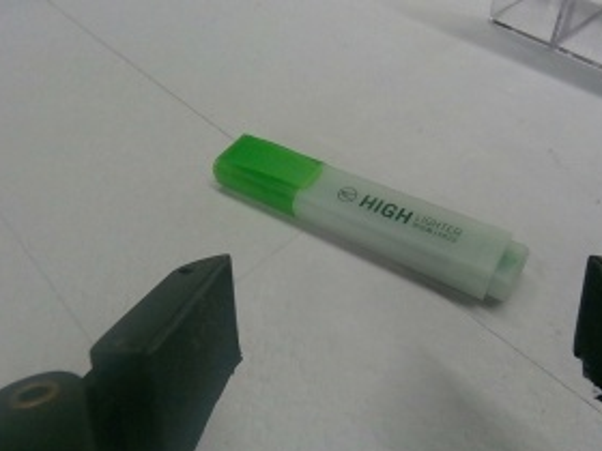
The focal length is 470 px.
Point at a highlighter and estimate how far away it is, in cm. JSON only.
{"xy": [439, 241], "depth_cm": 15.4}
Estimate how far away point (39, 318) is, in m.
0.158
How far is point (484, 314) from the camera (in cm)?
15.4
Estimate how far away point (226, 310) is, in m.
0.090
